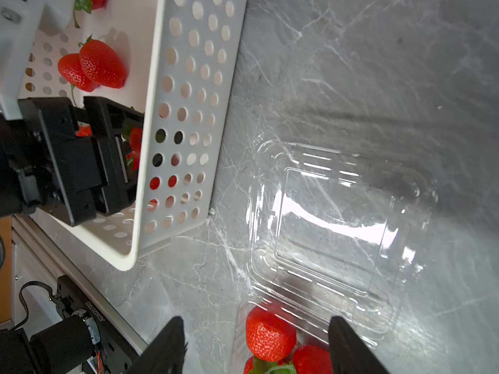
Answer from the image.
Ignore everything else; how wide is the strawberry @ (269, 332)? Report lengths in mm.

36 mm

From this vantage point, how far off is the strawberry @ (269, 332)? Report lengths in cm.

17 cm

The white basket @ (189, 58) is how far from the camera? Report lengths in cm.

15 cm

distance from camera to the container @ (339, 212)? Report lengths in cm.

17 cm

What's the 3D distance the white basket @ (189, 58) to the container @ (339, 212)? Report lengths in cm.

14 cm

